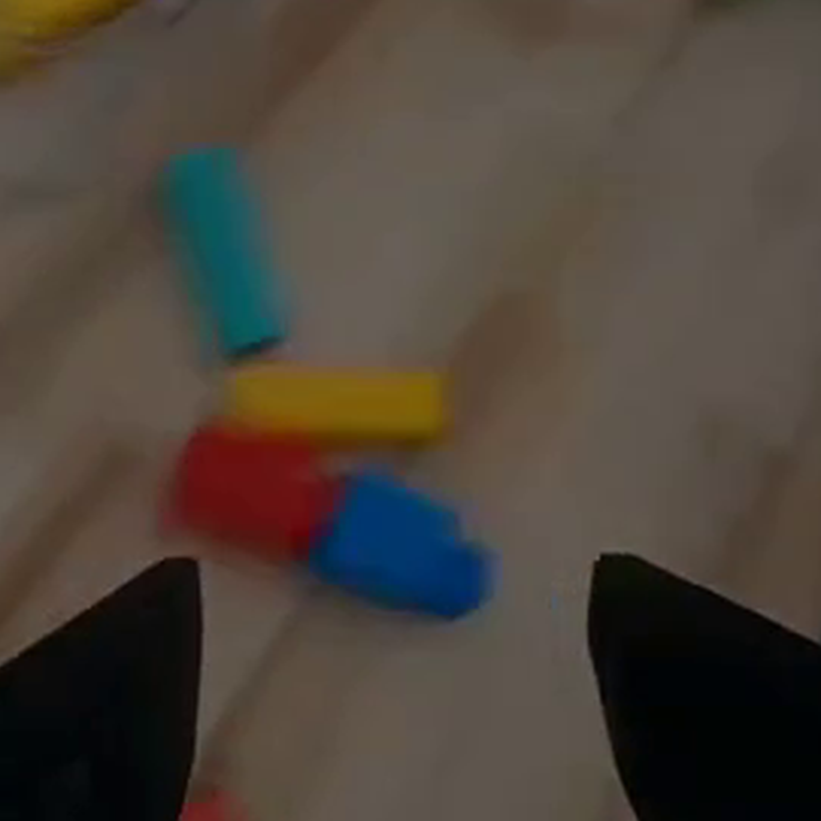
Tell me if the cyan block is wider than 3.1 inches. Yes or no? No
